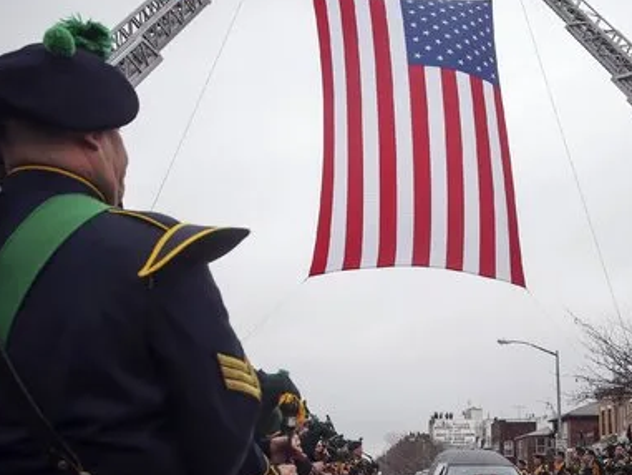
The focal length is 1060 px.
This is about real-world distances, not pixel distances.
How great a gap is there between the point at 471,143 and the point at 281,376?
8.13 metres

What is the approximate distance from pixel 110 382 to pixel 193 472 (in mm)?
296

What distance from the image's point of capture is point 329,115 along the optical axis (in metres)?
12.2

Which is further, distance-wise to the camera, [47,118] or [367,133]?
[367,133]

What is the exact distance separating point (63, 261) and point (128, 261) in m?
0.14

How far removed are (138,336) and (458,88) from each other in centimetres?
1070

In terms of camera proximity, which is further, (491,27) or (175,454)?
(491,27)

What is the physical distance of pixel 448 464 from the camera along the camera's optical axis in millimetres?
22031

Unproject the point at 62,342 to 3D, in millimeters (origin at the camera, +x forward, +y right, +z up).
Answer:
(2315, -548, -228)

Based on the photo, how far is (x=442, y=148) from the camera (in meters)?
12.2

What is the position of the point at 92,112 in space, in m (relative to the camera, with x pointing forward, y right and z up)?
(2.54, -0.53, 0.30)

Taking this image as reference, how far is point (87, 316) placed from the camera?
233 centimetres

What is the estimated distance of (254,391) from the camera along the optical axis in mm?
2464

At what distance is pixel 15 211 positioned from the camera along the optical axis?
2.49 metres

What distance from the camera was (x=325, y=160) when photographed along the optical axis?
468 inches

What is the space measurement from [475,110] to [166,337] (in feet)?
35.2

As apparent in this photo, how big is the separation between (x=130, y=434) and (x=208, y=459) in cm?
19

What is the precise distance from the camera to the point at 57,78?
2.55m

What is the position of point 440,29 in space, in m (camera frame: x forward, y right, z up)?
(12.88, 1.52, 2.55)

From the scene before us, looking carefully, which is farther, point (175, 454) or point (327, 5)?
point (327, 5)

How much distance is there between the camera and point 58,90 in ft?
8.32
